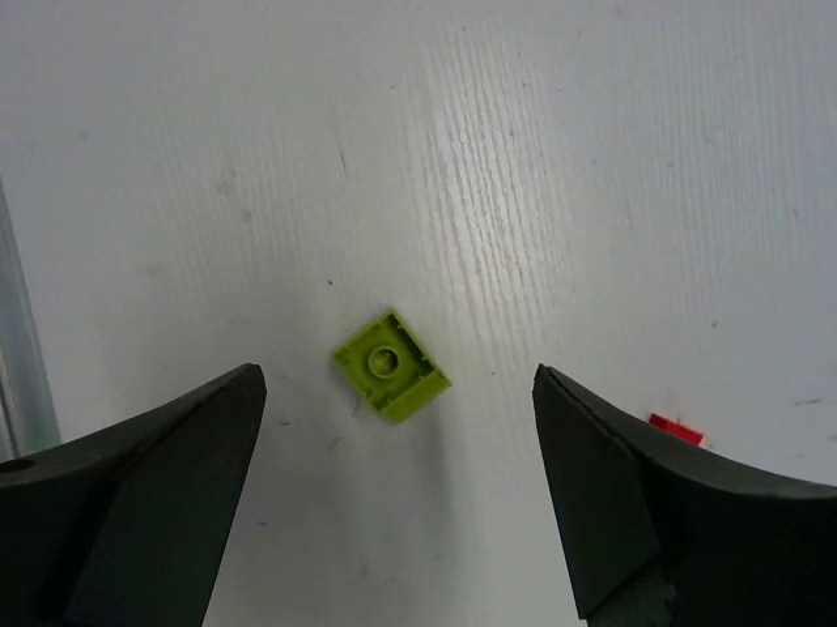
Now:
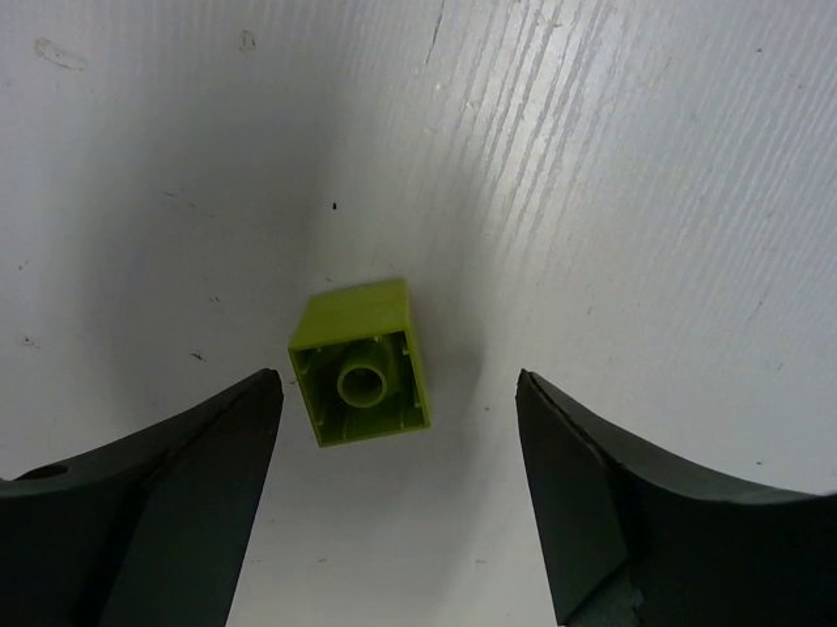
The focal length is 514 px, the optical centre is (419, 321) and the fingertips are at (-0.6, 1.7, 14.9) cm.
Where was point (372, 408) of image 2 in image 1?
[400, 379]
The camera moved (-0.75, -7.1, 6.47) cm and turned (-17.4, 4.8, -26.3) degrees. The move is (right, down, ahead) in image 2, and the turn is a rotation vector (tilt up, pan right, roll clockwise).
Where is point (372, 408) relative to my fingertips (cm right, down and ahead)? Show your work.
Match in image 1: (400, 379)
Lens distortion: small
With the camera's turn undone = (400, 379) rotated by (17.4, -4.8, 26.3) degrees = (369, 202)
Parallax in y = 202 - 408 = -206 px
Pixels from centre = 202 - 321 = -119 px
Depth = (focal length · move down - pixels from centre · move ahead) / parallax = (514 · (-7.1) - (-119) · 6.47) / (-206) = (-3649.4 - (-769.93)) / (-206) = -2879.47 / (-206) = 14.0 cm
Right of the camera = (x - centre x) · depth / focal length = (372 - 419) · 14.0 / 514 = -1.3 cm
Down from the camera = (y - centre y) · depth / focal length = (408 - 321) · 14.0 / 514 = 2.4 cm
Offset = (right, down, depth) - fingertips = (-1.3, 2.4, 14.0) - (-0.6, 1.7, 14.9) = (-0.7, 0.7, -0.9) cm
Between the fingers? yes
